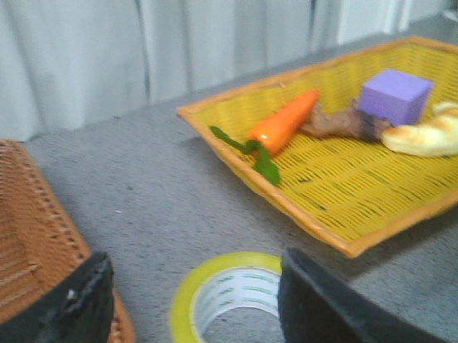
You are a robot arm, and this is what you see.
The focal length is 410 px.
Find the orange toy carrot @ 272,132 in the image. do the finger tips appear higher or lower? The finger tips are lower in the image.
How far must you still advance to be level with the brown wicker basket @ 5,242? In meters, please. The brown wicker basket @ 5,242 is 0.265 m ahead.
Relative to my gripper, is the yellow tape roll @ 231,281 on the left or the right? Right.
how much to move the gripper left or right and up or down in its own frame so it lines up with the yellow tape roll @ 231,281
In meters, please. The in-plane displacement from the gripper axis to the yellow tape roll @ 231,281 amounts to 0.035 m to the right and 0.120 m down.
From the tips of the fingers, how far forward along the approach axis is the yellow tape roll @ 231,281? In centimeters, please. Around 18.5 cm forward.
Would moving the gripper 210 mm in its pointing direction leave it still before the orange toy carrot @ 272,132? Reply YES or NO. YES.
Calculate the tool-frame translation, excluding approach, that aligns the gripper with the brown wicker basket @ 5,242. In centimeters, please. You'd move 18.1 cm to the left and 12.6 cm down.
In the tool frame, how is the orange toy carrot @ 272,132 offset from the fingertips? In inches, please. In the gripper frame, the offset from the fingertips to the orange toy carrot @ 272,132 is 3.9 in to the right, 1.6 in down and 14.7 in forward.
